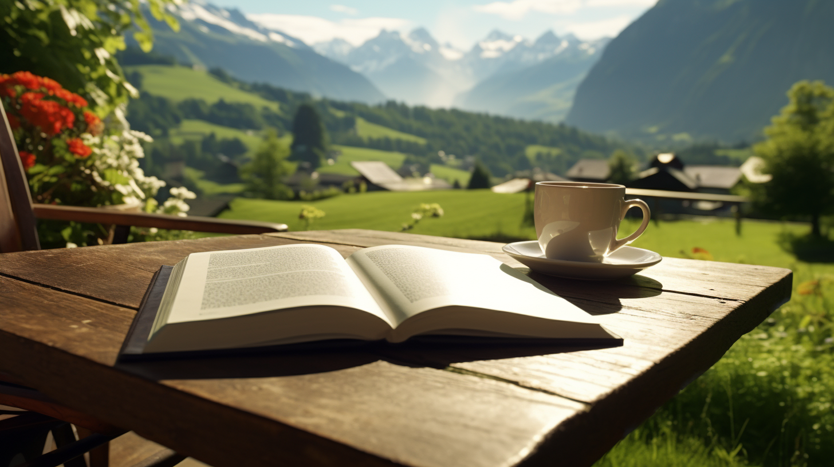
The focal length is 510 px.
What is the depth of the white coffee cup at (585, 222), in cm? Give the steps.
Opposite edges: (533, 215), (650, 215)
Real size ≈ 17.9 cm
Size in the image = 650 - 533 = 117 px
Depth = focal length × real size / size in the image = 510 × 17.9 / 117 = 78.0 cm
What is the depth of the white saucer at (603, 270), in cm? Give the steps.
Opposite edges: (505, 252), (662, 259)
Real size ≈ 23.8 cm
Size in the image = √((662 - 505)² + (259 - 252)²) = 157 px
Depth = focal length × real size / size in the image = 510 × 23.8 / 157 = 77.3 cm
